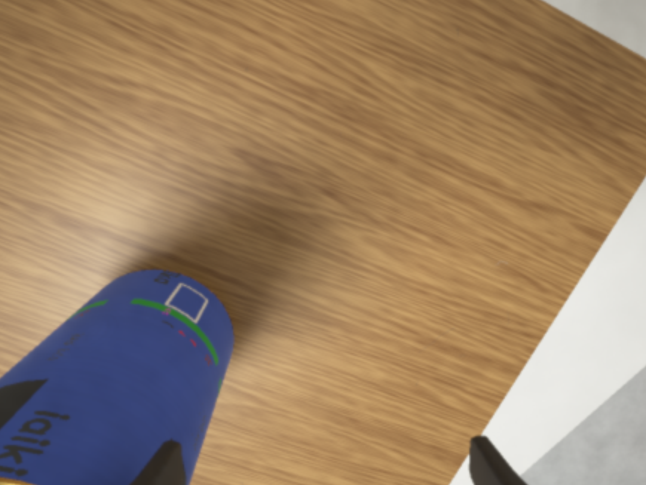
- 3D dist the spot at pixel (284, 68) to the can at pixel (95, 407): 5.3 inches.
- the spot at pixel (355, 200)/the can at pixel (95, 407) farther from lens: The spot at pixel (355, 200).
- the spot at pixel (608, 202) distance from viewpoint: 7.7 inches.
